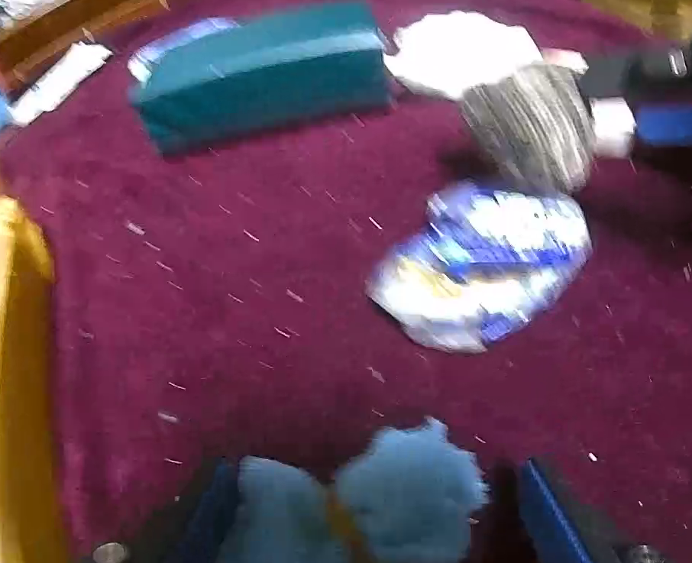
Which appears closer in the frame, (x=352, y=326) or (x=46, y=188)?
(x=352, y=326)

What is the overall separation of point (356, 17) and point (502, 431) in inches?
10.10

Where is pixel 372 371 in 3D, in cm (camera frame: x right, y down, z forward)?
(0.9, 3.1, 16.0)

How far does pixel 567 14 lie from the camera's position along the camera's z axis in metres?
0.375

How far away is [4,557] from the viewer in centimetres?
8.5

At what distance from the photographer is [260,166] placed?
0.259 meters

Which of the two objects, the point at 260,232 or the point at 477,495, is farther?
the point at 260,232

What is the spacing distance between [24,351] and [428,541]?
6.75 inches

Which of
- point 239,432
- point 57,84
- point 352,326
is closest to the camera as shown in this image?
point 239,432

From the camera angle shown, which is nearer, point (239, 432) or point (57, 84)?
point (239, 432)

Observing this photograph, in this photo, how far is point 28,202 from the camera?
30.3 centimetres

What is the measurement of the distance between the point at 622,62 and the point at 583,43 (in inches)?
10.23

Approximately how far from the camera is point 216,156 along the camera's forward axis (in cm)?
27.5

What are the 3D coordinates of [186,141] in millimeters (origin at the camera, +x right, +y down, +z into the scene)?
(-95, -85, 261)

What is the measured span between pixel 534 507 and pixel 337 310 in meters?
0.106

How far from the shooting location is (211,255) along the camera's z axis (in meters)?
0.215

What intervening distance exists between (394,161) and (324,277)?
0.084 meters

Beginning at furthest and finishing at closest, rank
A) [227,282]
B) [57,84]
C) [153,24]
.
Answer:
1. [153,24]
2. [57,84]
3. [227,282]

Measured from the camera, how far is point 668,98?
12.0cm

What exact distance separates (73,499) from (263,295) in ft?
0.372

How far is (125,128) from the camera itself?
1.113 ft

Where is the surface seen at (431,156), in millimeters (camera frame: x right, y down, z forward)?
(44, -66, 238)

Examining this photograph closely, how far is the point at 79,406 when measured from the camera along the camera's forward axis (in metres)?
0.169
